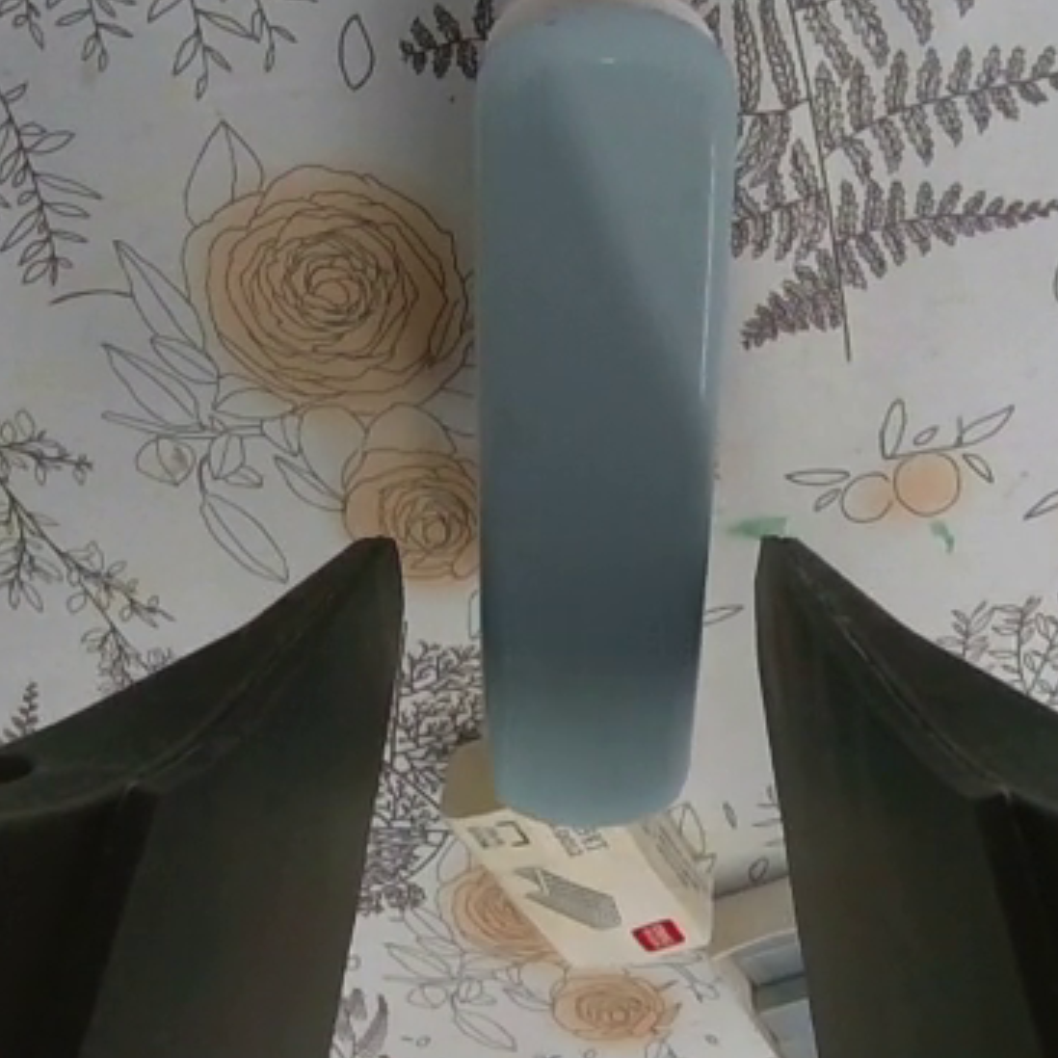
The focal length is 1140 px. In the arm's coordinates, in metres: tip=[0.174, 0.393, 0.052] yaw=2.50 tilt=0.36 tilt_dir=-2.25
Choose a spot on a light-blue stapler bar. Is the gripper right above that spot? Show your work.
Light-blue stapler bar: pixel (594, 489)
Where the gripper would land: (577, 560)
Gap right in the image: about 0.002 m
Gap up in the image: about 0.018 m
Image right, in the arm's axes = (cos(yaw), sin(yaw)) = (cos(2.50), sin(2.50)) = (-0.801, 0.598)
Image up, in the arm's axes = (-sin(yaw), cos(yaw)) = (-0.598, -0.801)
Move = gap right * image right + gap up * image up = 0.002 * (-0.801, 0.598) + 0.018 * (-0.598, -0.801) = (-0.012, -0.013) m
Target = tip + move = (0.174, 0.393) + (-0.012, -0.013) = (0.162, 0.380) m
Length of the move = sqrt((-0.012)^2 + (-0.013)^2) = 0.018 m
Lined up (within 0.02 m)? 0.018 < 0.02, so yes
